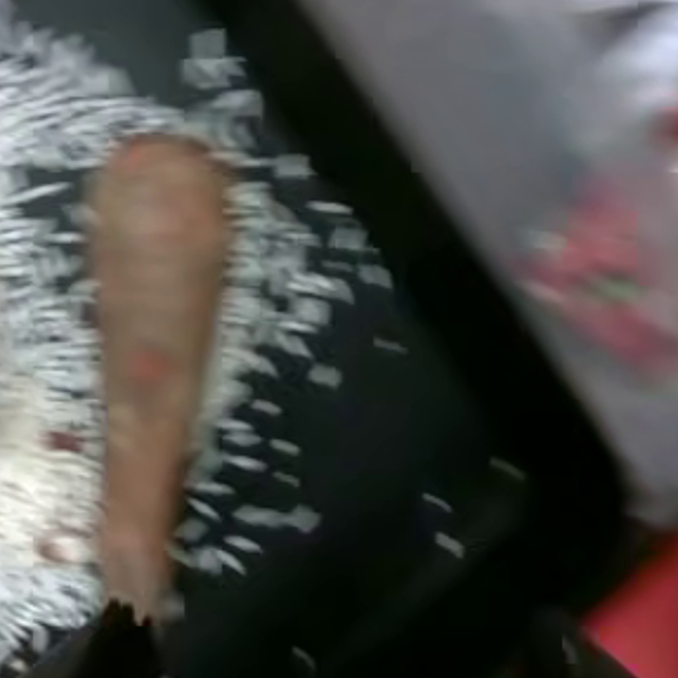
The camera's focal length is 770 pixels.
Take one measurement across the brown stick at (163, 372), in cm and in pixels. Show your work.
Physical span ≈ 11.1 cm
Edges: (158, 135), (168, 591)
Span in pixels = √((168 − 158)² + (591 − 135)²) = 456 px
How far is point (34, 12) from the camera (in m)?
0.179
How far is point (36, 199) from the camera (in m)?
0.184
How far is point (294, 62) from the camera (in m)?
0.178
